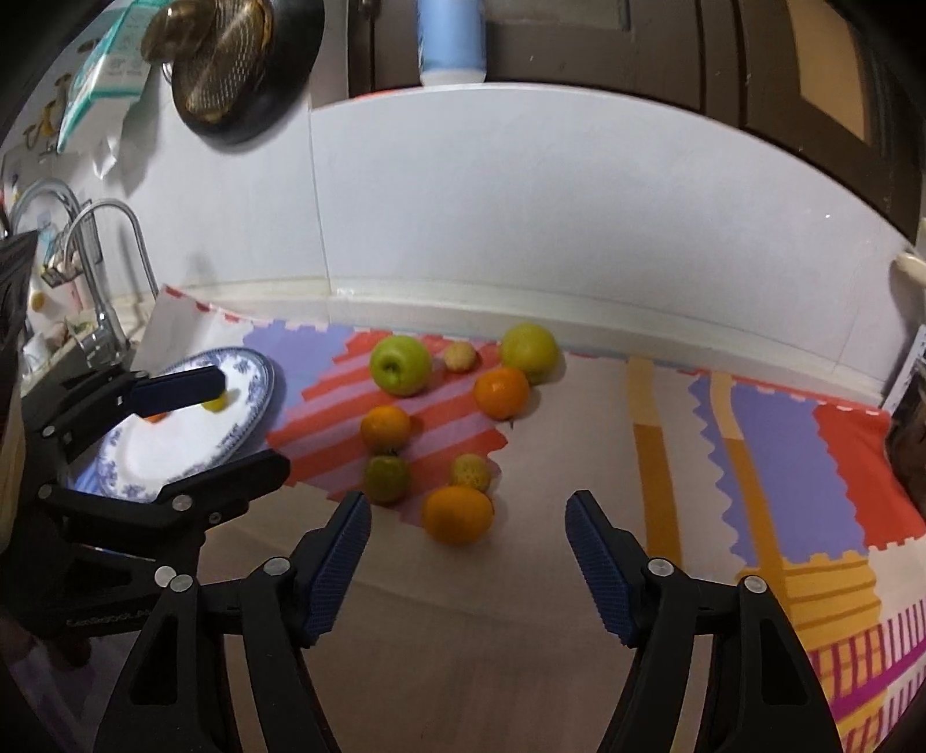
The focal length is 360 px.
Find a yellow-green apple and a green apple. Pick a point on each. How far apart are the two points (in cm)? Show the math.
Yellow-green apple: at (528, 350), depth ≈ 27.2 cm
Green apple: at (401, 366), depth ≈ 26.3 cm
Offset across the image ≈ 9.8 cm
Depth offset = 27.2 − 26.3 = 0.9 cm
Distance = √(offset across the image² + depth offset²) = √(9.8² + 0.9²) = 9.8 cm
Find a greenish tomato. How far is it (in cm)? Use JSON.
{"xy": [386, 477], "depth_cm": 20.0}
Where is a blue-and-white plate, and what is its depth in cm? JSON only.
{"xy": [173, 452], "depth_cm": 22.6}
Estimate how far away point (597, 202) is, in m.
0.243
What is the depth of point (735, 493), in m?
0.201
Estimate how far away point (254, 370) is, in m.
0.301
